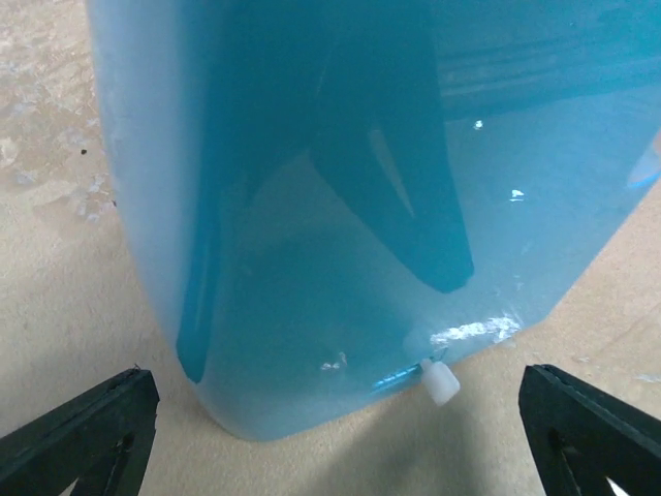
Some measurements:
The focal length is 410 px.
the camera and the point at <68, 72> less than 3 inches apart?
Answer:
No
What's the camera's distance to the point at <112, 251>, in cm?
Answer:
Maybe 13.3 centimetres.
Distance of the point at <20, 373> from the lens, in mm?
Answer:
Its depth is about 112 millimetres.
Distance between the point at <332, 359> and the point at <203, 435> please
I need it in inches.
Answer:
The distance is about 1.8 inches.
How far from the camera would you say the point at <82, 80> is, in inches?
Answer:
6.9 inches.
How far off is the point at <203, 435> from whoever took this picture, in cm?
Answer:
10.6 centimetres.
